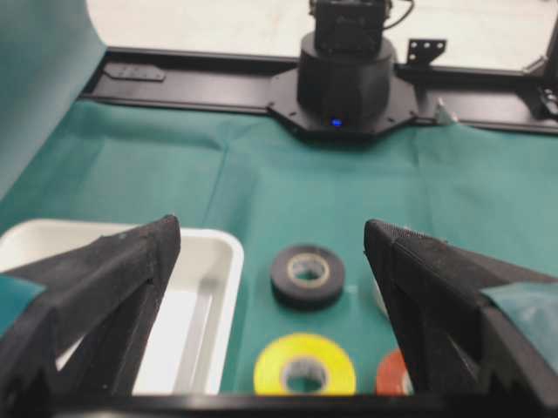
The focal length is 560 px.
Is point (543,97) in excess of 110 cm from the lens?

nope

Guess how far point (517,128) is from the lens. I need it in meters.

0.738 m

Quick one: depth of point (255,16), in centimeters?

310.5 cm

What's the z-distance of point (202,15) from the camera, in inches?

122.7 in

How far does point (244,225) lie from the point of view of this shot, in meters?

0.578 m

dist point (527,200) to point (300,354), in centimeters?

35.3 cm

